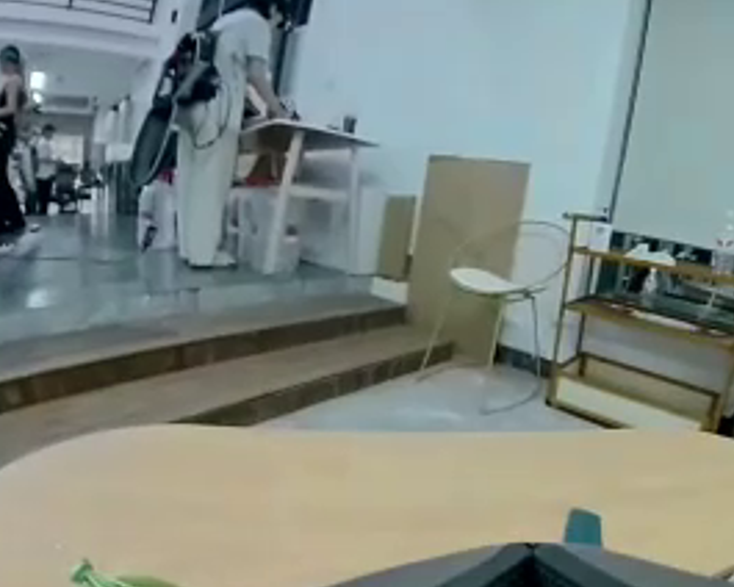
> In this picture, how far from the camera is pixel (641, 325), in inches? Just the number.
49.2
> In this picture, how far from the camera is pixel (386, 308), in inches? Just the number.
86.2
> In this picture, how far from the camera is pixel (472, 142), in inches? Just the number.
81.3
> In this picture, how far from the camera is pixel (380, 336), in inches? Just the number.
79.7
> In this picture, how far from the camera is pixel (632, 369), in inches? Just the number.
58.3
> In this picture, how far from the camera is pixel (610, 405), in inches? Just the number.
52.1
